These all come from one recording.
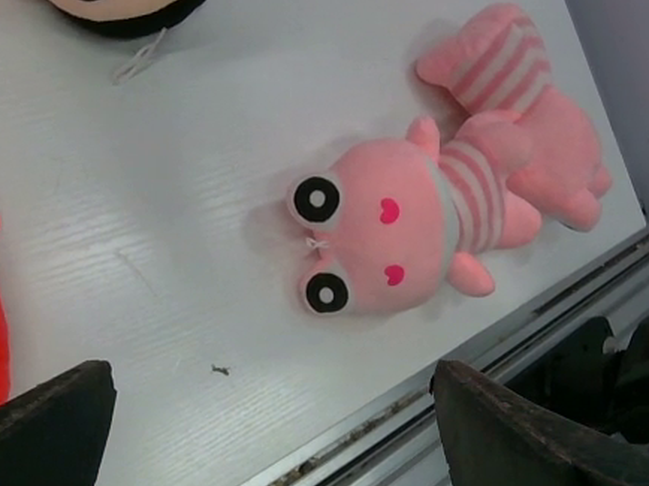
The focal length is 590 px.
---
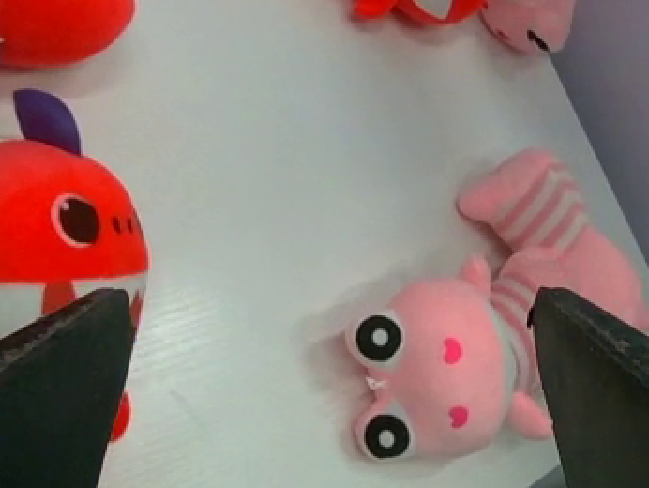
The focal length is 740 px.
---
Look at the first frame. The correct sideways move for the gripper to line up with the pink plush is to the right.
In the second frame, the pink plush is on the right.
